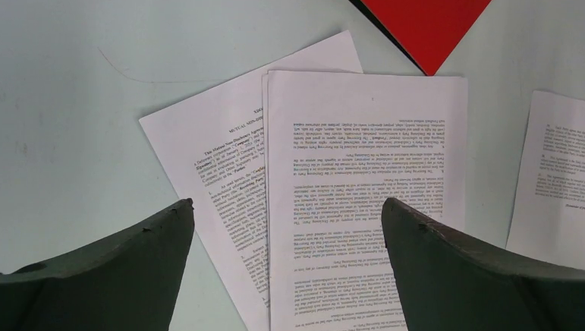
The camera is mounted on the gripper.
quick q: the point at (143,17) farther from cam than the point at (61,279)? yes
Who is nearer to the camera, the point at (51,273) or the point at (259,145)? the point at (51,273)
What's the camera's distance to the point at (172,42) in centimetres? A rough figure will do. 29 cm
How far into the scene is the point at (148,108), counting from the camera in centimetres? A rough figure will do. 29 cm
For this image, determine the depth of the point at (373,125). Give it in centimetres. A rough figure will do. 33 cm
